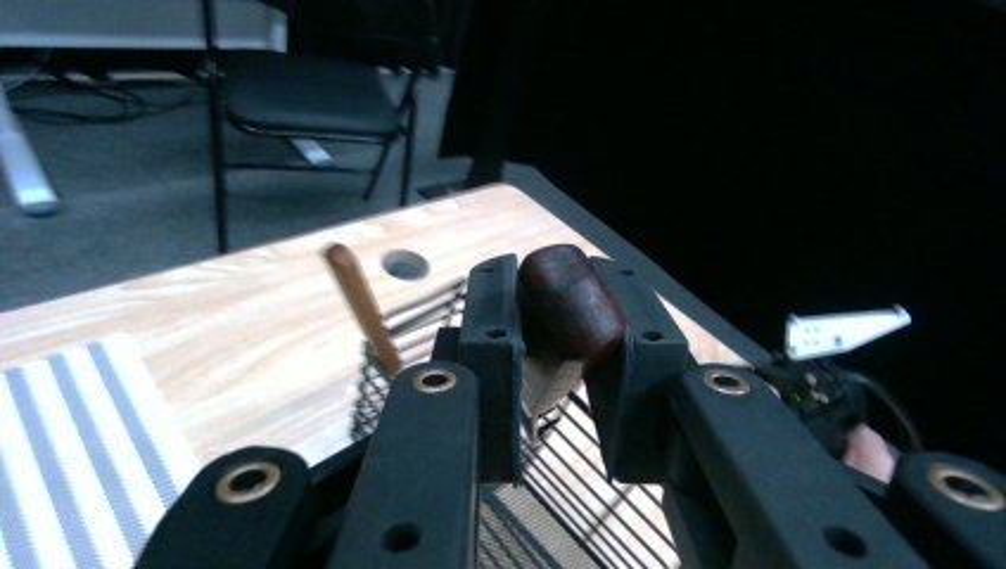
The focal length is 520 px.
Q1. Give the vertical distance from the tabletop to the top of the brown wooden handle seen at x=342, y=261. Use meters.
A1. ~0.201 metres.

